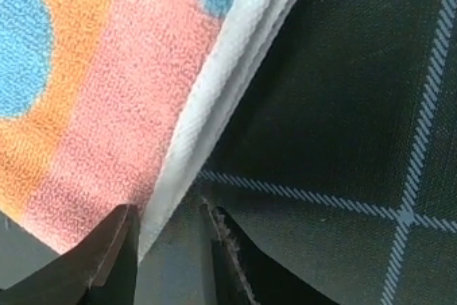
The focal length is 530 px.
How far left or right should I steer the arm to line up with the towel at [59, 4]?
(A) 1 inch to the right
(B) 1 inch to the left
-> B
